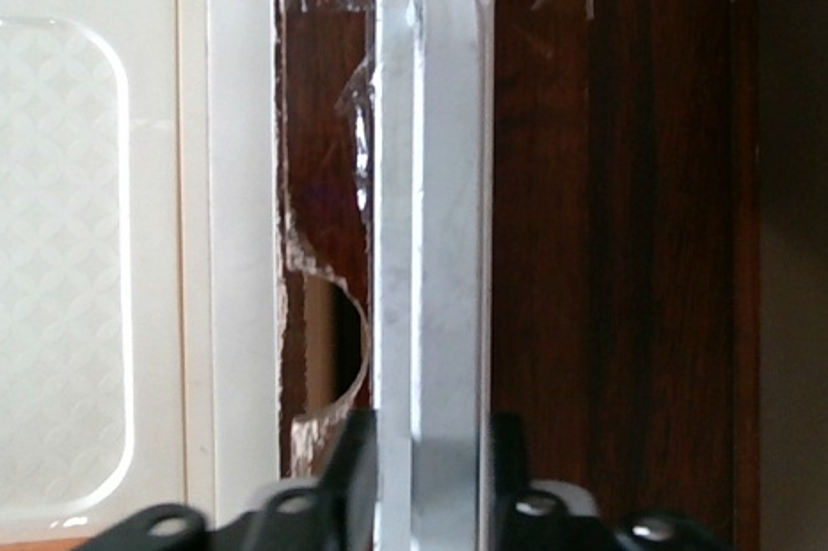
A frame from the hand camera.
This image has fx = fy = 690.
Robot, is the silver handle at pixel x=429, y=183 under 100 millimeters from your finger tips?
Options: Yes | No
Yes

